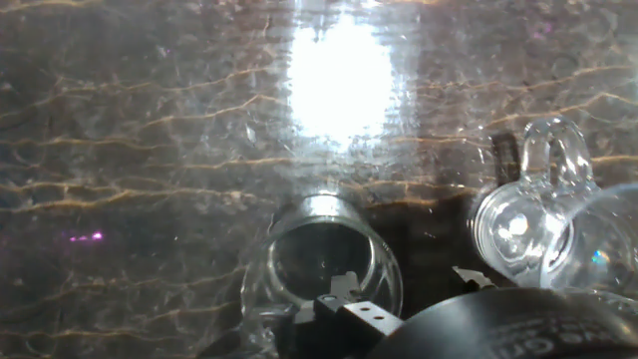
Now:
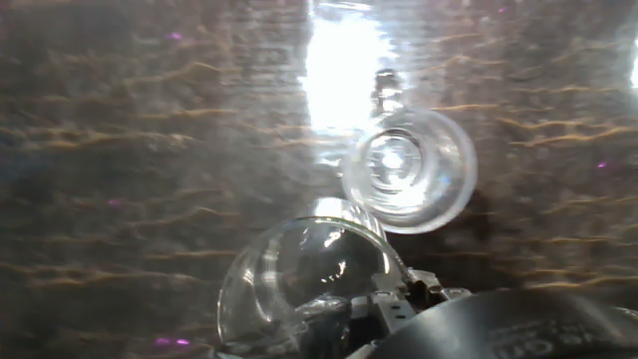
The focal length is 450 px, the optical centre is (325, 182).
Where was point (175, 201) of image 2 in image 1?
[230, 280]
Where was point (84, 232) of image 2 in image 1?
[103, 322]
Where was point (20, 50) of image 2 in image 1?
[15, 75]
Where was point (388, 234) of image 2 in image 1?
hidden
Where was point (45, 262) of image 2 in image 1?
out of view
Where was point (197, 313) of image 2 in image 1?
out of view
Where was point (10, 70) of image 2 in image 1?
[1, 102]
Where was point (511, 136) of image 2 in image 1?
out of view
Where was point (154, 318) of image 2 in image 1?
out of view
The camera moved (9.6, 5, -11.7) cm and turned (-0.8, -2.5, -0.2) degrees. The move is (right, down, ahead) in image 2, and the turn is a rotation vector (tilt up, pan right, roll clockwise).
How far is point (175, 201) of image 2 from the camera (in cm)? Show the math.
In image 1: (230, 280)
Lens distortion: small
With the camera's turn undone = (230, 280) rotated by (0.8, 2.5, 0.2) degrees = (250, 272)
Shift in x = 250 - 175 = 75 px
Pixels from centre = 250 - 325 = -75 px
Depth = (focal length × move right - pixels from centre × move ahead) / shift = (450 × 9.6 - (-75) × (-11.7)) / 75 = (4320 - 877.5) / 75 = 3442.5 / 75 = 45.9 cm
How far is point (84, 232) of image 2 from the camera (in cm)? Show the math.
In image 1: (103, 322)
Lens distortion: small
With the camera's turn undone = (103, 322) rotated by (0.8, 2.5, 0.2) degrees = (127, 312)
Shift in y = 312 - 232 = 80 px
Pixels from centre = 312 - 182 = 130 px
Depth = (focal length × move down - pixels from centre × move ahead) / shift = (450 × 5 - 130 × (-11.7)) / 80 = (2250 - (-1521)) / 80 = 3771 / 80 = 47.1 cm
